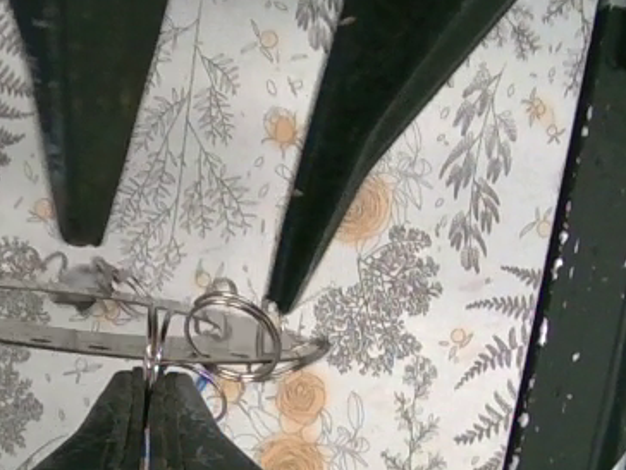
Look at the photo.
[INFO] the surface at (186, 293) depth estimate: 39.2 centimeters
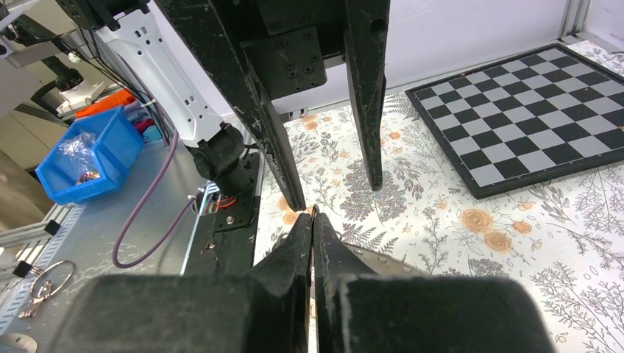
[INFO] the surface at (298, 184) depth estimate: 17.3 centimeters
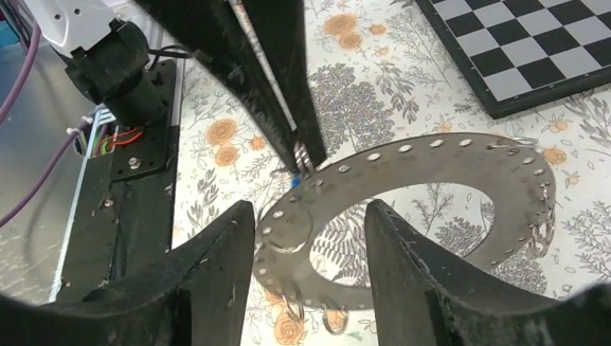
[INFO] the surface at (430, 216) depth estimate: 42.1 centimeters
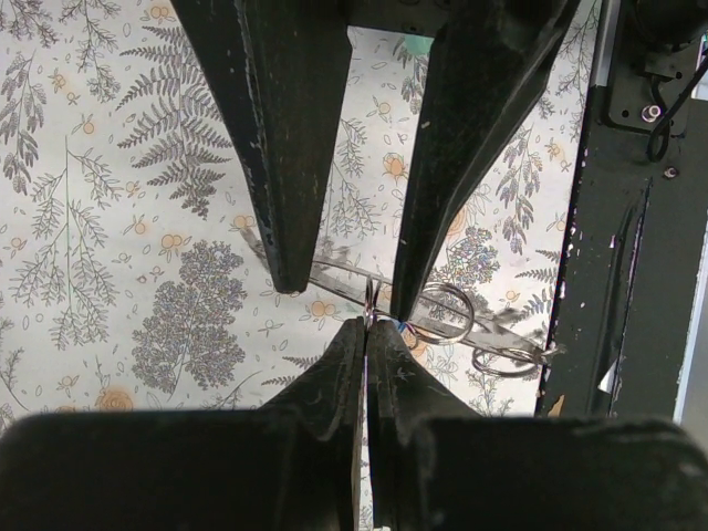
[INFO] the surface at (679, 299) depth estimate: 39.5 centimeters
